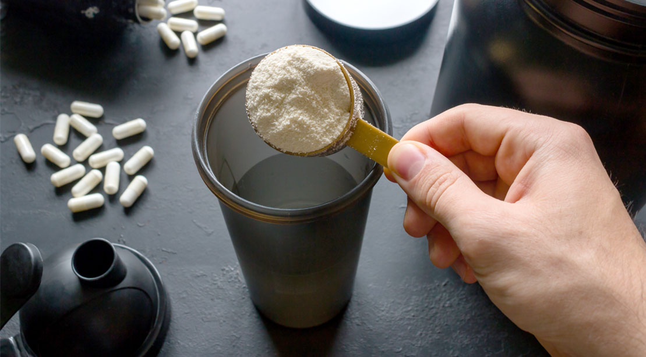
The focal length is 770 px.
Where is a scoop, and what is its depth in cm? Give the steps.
Position in the image: (351, 127)
Endpoints: (252, 75), (392, 146)
Span in the image = sqrt((392 - 252)**2 + (146 - 75)**2) = 157 px
Physical span ~ 7.6 cm
Distance from the camera = focal length * physical span / span in the image = 770 * 7.6 / 157 = 37.3 cm
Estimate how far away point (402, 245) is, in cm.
52.5
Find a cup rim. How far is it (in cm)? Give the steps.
Position in the image: (271, 210)
Endpoints: (191, 149), (381, 168)
Span in the image = sqrt((381 - 191)**2 + (168 - 149)**2) = 191 px
Physical span ~ 9.0 cm
Distance from the camera = focal length * physical span / span in the image = 770 * 9.0 / 191 = 36.3 cm
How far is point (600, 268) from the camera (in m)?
0.347
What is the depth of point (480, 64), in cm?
42.0
